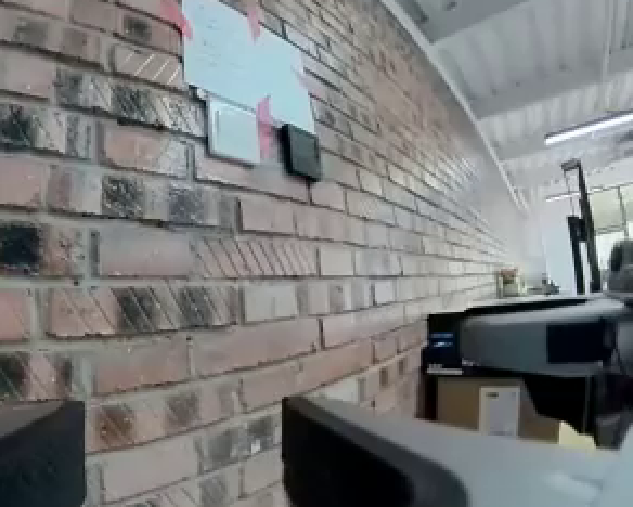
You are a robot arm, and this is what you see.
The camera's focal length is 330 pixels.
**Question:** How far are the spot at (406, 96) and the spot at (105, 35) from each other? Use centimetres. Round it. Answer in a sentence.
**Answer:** It comes to 114 cm.

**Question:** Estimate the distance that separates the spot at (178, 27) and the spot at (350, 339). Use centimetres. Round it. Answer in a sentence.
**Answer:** I get 60 cm.

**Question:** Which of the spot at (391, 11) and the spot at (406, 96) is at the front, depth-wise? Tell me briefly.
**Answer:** The spot at (406, 96).

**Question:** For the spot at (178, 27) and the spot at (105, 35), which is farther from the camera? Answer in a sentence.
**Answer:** My answer is the spot at (178, 27).

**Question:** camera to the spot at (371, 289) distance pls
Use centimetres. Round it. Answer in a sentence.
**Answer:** The depth is 72 cm.

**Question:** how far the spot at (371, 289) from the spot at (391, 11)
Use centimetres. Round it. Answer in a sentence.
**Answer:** They're about 149 cm apart.

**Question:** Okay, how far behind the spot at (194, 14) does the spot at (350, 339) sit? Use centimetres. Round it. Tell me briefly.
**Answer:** About 21 cm further away.

